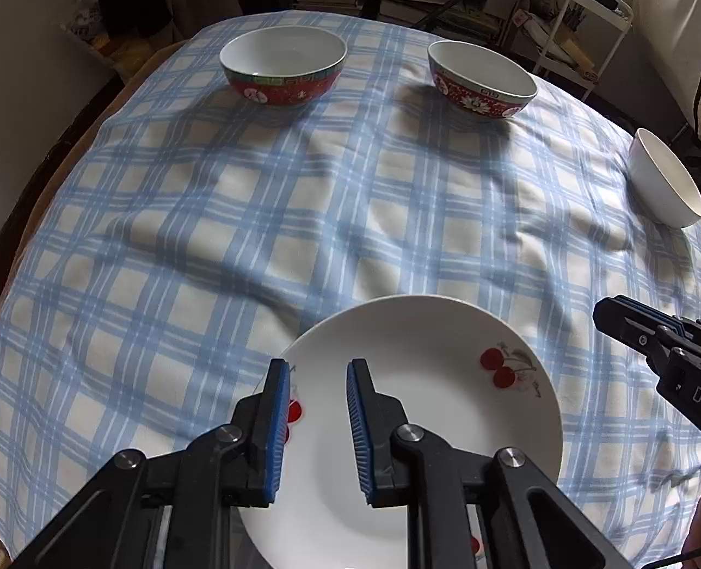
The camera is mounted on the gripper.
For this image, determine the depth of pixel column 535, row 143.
About 0.277 m from the camera.

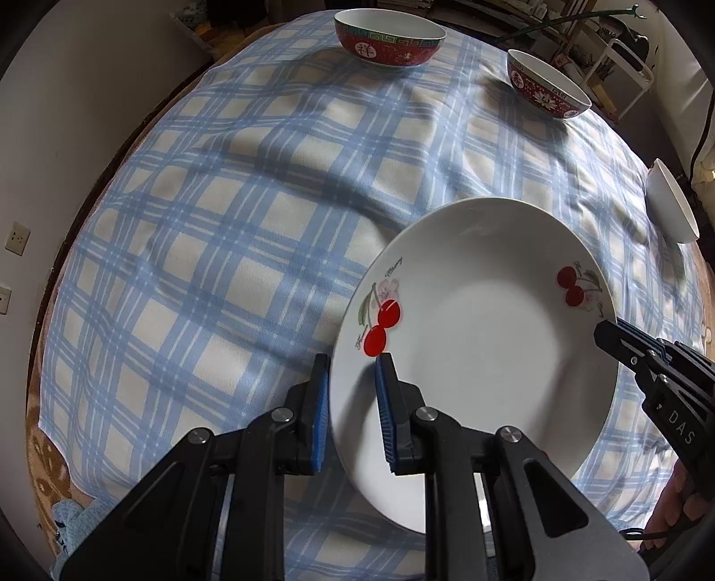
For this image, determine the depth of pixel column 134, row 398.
About 0.127 m from the camera.

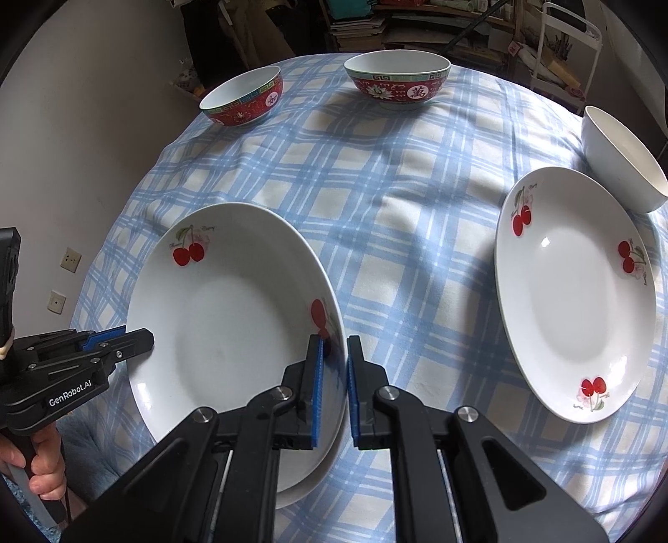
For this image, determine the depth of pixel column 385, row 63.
About 0.225 m from the camera.

